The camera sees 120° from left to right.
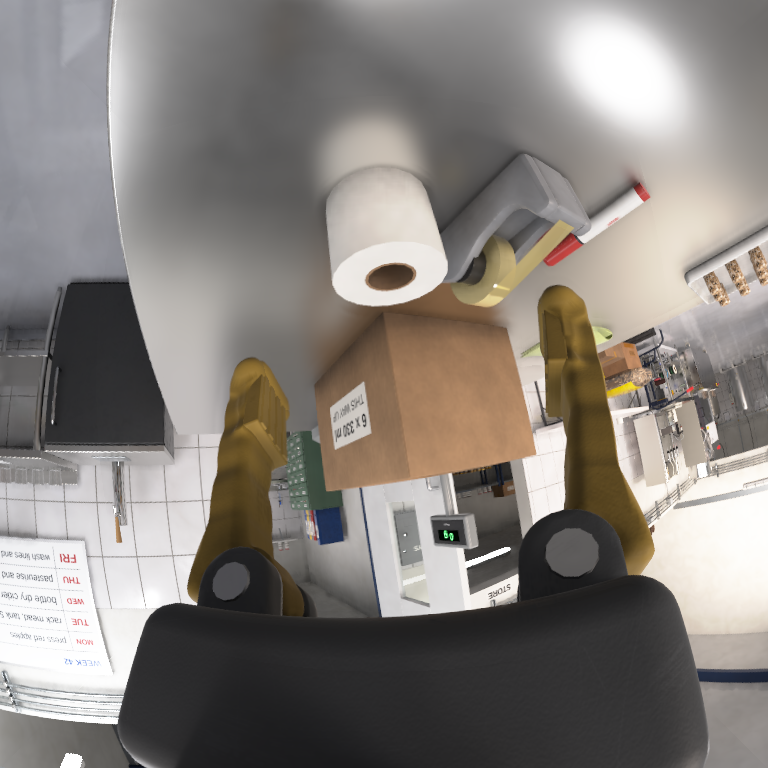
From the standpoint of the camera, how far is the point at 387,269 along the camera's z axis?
26.3 centimetres

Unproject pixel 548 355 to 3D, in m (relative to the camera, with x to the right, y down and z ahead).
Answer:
(0.044, -0.008, 0.092)

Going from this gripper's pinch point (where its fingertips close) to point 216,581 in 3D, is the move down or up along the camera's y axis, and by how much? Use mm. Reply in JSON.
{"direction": "down", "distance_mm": 53}

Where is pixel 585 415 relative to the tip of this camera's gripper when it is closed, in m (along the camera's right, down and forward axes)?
(0.038, 0.019, -0.062)

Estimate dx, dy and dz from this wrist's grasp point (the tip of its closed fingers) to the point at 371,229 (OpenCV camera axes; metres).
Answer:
(-0.014, -0.082, 0.074)

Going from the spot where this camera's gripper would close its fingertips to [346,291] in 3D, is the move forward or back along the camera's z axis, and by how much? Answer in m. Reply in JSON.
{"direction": "forward", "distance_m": 0.117}

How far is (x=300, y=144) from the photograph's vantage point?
0.194 metres

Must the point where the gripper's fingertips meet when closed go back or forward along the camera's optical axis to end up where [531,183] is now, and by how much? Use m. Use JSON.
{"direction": "forward", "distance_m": 0.076}

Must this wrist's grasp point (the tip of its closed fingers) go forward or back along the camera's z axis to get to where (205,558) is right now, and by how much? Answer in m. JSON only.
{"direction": "back", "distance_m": 0.064}

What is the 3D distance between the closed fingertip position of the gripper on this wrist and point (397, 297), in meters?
0.147

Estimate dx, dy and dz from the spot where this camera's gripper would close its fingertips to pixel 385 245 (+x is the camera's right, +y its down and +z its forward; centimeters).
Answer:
(-0.6, -7.0, 7.2)

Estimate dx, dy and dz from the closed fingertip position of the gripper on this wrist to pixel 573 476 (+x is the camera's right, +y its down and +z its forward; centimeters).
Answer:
(3.1, 3.0, -7.1)

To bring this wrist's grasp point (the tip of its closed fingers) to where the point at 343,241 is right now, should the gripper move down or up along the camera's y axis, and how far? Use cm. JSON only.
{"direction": "up", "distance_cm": 7.8}

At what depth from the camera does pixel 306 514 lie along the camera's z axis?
3633 mm

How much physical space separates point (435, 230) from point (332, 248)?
7.0 centimetres

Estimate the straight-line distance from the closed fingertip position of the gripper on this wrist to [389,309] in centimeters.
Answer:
31.3

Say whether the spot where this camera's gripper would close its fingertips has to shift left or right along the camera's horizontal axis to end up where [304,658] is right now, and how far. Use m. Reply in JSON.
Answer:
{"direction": "left", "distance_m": 0.017}

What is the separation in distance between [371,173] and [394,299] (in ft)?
0.316

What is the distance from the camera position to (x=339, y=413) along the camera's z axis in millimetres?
563

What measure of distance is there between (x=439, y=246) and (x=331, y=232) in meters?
0.075
